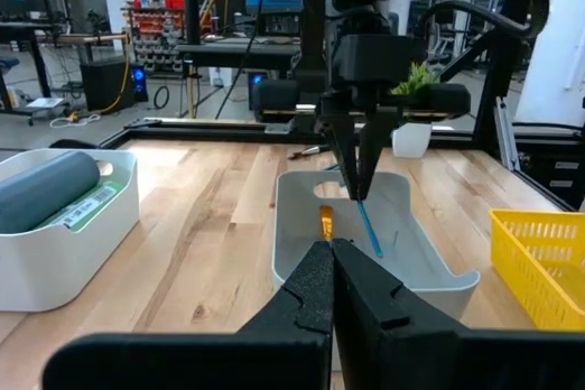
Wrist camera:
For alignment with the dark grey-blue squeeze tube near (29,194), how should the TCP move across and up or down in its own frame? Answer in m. It's 0.259 m to the left and 0.062 m down in the gripper's frame.
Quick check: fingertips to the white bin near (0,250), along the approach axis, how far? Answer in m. Something like 0.147 m.
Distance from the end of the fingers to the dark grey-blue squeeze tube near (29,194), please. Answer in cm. 34.5 cm, roughly.
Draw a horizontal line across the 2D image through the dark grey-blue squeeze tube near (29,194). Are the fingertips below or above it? In the 2D image, the fingertips are below the dark grey-blue squeeze tube near (29,194).
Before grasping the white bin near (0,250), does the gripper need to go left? Yes.
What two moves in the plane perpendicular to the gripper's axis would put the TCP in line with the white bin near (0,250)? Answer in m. To center the white bin near (0,250) on the tool axis, the gripper moves 0.237 m to the left and 0.082 m down.
